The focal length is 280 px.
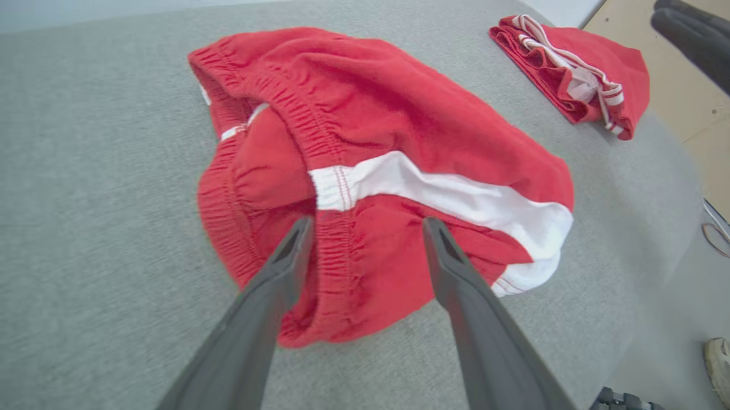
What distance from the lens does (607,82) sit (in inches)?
10.99

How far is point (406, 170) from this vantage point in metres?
0.15

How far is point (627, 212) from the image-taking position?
0.838 ft

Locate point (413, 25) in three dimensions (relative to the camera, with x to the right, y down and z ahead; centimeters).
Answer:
(6.2, -20.3, 32.6)

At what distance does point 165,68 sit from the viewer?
0.20m

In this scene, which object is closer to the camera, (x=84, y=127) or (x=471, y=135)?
(x=471, y=135)

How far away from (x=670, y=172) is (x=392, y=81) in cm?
40.4

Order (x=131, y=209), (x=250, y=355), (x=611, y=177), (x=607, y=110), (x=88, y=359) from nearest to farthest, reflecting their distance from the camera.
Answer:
(x=250, y=355), (x=88, y=359), (x=131, y=209), (x=611, y=177), (x=607, y=110)

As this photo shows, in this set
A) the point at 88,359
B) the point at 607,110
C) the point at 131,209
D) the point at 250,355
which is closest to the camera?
the point at 250,355

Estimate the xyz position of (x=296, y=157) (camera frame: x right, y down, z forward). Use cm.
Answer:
(-2.8, -1.7, 12.4)

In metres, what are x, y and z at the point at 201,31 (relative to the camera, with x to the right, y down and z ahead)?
(-0.139, -0.144, 0.239)

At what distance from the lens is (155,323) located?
0.13 metres

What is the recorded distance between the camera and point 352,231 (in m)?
0.14

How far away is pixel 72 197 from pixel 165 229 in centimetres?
5.3

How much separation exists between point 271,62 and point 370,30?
0.20 metres

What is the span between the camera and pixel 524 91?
299 mm

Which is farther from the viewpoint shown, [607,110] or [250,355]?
[607,110]

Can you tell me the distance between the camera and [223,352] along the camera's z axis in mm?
59

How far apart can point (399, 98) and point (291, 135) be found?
0.182 ft

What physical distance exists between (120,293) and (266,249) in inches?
2.86

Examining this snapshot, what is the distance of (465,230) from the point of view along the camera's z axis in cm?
15.9

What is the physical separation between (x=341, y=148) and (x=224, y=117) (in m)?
0.08
